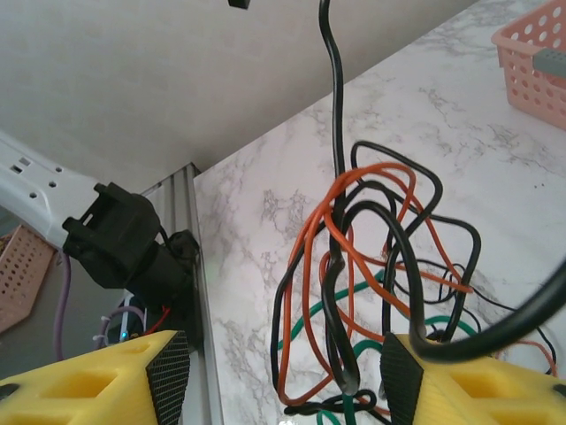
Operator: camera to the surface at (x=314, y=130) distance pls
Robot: 54.6 centimeters.
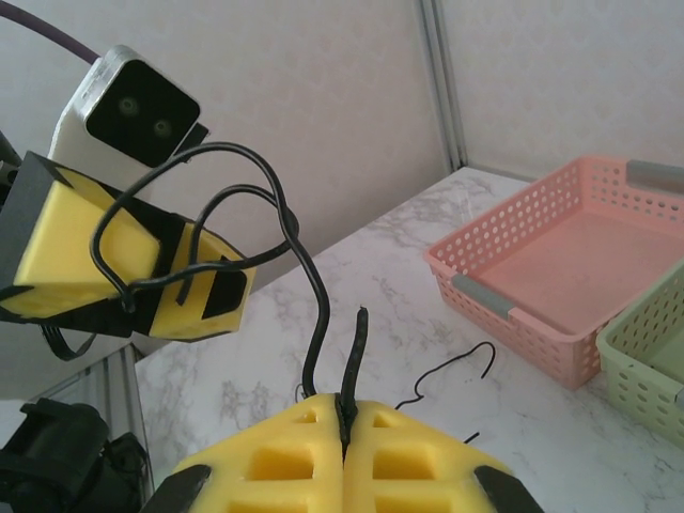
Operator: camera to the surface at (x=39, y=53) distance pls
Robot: 51.2 centimeters.
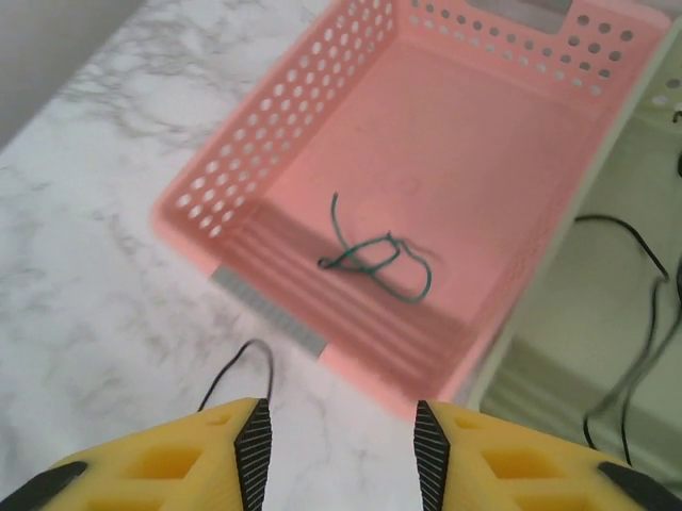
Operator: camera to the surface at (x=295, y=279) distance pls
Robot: 32.2 centimeters.
